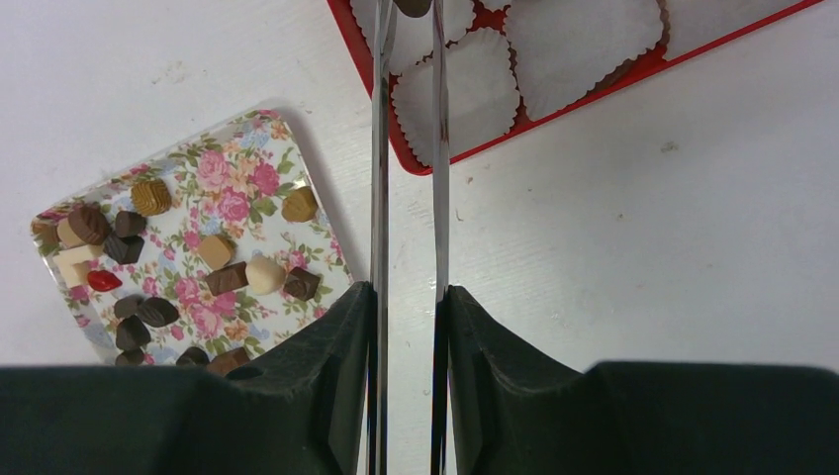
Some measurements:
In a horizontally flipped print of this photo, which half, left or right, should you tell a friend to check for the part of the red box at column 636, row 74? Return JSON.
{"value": "left"}
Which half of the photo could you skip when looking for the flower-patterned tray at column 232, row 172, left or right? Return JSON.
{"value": "right"}
